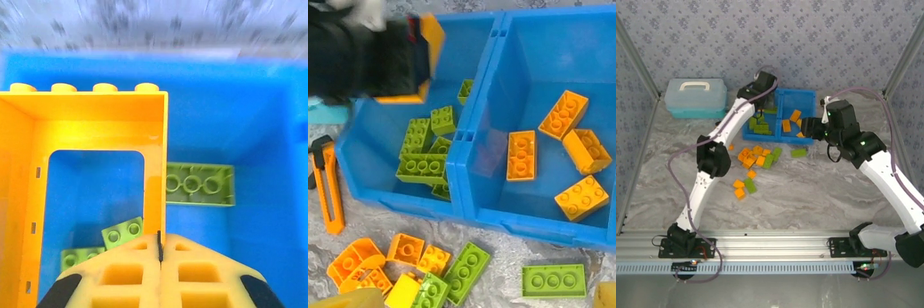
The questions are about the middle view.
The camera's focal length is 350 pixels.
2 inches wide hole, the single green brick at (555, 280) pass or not yes
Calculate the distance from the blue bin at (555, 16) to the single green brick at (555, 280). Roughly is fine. Somewhere around 11 inches.
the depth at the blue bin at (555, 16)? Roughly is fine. About 15 inches.
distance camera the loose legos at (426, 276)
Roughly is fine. 15 inches, roughly.
